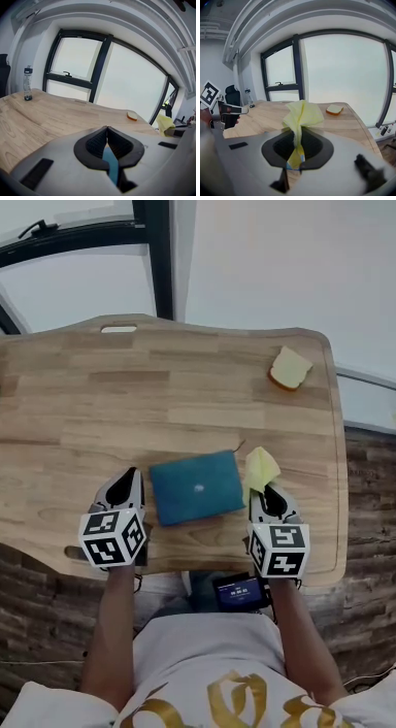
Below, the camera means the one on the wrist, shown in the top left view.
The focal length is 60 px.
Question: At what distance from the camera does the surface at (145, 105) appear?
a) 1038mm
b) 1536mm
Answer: a

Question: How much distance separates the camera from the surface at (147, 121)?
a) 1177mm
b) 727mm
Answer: a

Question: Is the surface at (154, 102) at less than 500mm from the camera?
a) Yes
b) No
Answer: b

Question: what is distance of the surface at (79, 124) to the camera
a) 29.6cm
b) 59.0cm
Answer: a

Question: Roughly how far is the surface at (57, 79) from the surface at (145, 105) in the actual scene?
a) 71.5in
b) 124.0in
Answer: a

